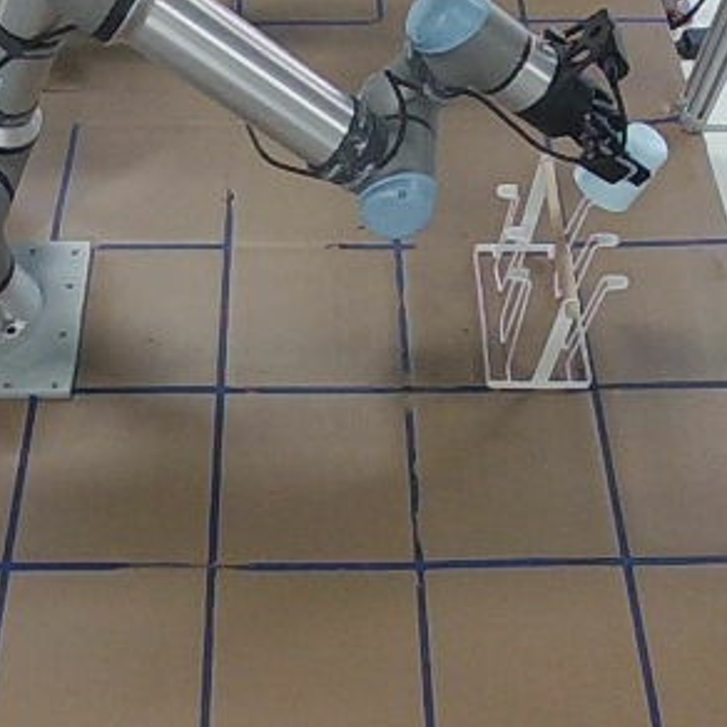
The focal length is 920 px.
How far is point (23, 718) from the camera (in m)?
0.979
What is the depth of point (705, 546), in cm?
106.5
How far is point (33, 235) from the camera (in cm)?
130.2
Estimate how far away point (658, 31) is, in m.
1.521
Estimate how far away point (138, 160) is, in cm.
137.9
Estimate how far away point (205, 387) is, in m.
1.183
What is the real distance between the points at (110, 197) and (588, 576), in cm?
84.6
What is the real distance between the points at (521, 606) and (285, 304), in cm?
50.6
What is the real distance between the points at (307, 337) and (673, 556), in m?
0.526
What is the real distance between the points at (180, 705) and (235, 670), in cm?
6.8
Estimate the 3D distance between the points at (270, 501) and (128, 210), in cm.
51.5
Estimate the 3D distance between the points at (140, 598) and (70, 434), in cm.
24.0
